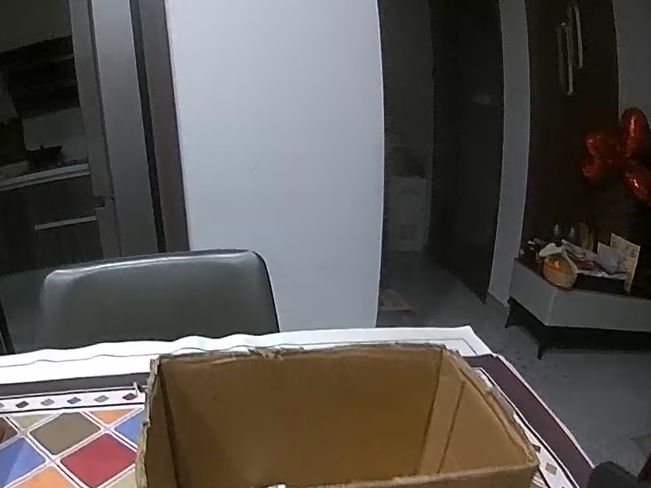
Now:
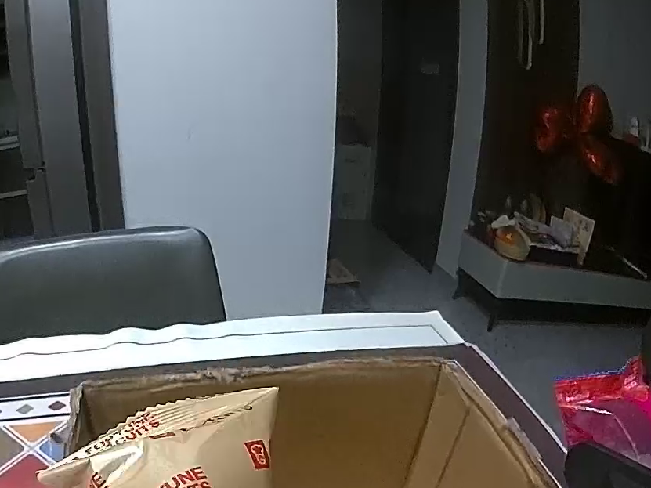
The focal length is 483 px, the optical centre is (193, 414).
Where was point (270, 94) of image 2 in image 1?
[323, 128]
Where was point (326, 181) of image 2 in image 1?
[377, 211]
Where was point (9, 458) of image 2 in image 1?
[87, 436]
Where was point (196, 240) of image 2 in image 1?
[254, 262]
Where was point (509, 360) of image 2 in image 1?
[557, 387]
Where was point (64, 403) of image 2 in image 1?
[136, 394]
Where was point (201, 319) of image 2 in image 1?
[257, 330]
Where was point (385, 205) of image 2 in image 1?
[440, 236]
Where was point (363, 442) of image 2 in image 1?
[381, 415]
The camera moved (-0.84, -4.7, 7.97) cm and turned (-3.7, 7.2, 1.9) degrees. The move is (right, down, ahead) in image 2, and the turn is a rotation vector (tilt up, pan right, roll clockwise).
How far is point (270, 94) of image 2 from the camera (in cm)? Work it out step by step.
In image 1: (323, 128)
Lens distortion: too large to triangulate
Estimated depth ≈ 105.5 cm
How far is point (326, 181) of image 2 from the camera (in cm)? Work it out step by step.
In image 1: (377, 211)
Lens distortion: too large to triangulate
Estimated depth ≈ 122.5 cm
